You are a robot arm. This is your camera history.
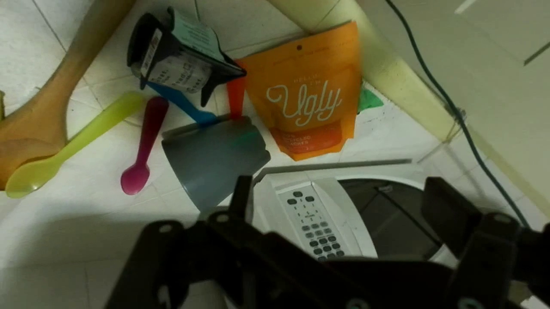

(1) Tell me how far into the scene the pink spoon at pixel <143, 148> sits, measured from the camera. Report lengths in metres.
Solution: 0.350
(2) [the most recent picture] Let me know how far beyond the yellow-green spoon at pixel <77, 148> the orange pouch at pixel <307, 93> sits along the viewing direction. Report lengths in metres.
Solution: 0.069
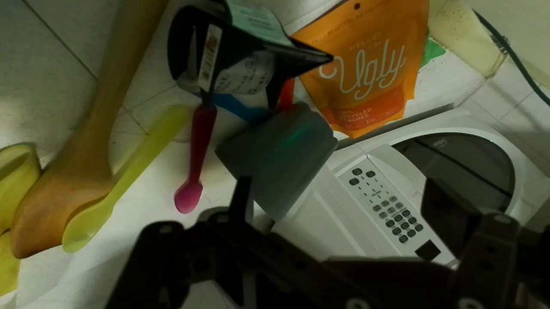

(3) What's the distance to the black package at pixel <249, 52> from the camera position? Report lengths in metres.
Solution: 0.149
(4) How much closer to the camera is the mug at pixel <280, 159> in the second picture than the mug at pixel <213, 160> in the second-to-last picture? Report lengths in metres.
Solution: 0.046
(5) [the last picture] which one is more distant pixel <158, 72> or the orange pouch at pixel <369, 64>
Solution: orange pouch at pixel <369, 64>
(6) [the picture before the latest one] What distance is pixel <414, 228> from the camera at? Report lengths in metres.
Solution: 0.624
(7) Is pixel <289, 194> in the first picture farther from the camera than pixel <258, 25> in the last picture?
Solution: Yes
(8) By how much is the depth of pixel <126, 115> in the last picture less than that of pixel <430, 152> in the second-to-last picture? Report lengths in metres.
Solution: 0.552
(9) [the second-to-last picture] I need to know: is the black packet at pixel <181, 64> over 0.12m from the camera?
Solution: Yes
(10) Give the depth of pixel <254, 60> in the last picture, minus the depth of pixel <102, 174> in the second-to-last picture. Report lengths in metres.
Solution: -0.173
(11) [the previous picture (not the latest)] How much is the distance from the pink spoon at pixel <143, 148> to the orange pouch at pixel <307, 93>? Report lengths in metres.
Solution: 0.196
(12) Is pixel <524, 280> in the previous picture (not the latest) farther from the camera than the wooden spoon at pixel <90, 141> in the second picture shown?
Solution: No
